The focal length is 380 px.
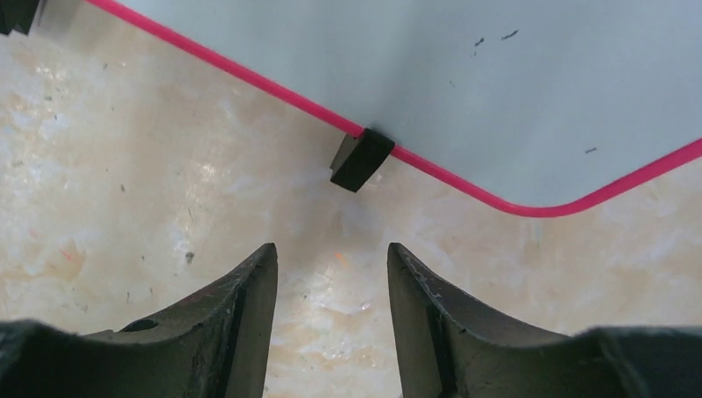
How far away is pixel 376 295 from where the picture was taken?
0.660ft

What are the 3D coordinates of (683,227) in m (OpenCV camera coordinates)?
(0.186, 0.016, 0.214)

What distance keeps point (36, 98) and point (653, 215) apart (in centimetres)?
31.2

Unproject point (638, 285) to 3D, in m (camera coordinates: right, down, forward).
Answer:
(0.164, 0.049, 0.219)

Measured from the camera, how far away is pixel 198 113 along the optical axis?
0.172 m

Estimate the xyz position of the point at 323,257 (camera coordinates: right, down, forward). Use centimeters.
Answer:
(-1.4, 2.9, 19.3)

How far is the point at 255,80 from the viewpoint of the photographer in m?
0.169

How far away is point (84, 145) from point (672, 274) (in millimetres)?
317

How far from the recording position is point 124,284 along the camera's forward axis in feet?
0.605

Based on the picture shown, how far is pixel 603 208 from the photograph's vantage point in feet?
0.677

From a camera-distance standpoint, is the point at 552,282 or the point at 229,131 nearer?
the point at 229,131

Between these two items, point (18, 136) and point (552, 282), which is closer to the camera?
point (18, 136)

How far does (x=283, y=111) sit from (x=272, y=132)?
0.011 meters

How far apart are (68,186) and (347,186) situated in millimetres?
129

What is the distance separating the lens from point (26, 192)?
17.0cm

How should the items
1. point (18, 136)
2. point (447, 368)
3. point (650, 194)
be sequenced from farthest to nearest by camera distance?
1. point (650, 194)
2. point (18, 136)
3. point (447, 368)

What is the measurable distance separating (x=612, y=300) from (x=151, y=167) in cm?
25.7

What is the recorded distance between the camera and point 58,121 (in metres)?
0.165

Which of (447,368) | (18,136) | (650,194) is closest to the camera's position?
(447,368)

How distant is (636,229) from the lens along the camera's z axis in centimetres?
21.1

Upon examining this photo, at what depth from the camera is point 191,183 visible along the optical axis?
178 millimetres

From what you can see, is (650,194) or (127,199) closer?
(127,199)
